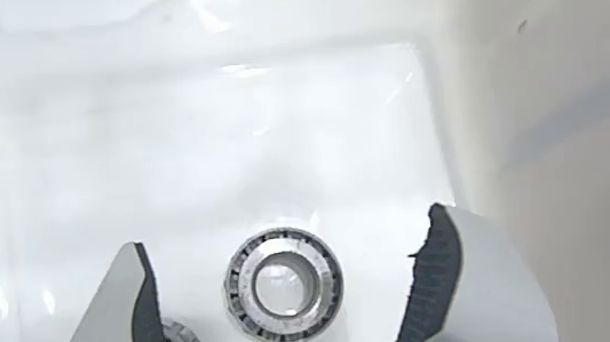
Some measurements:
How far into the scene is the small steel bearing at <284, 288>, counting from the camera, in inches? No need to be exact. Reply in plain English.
From the lens, the small steel bearing at <284, 288> is about 7 in away.
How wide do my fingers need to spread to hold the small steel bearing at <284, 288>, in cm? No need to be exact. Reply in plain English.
The span of the small steel bearing at <284, 288> from edge to edge is 4 cm.
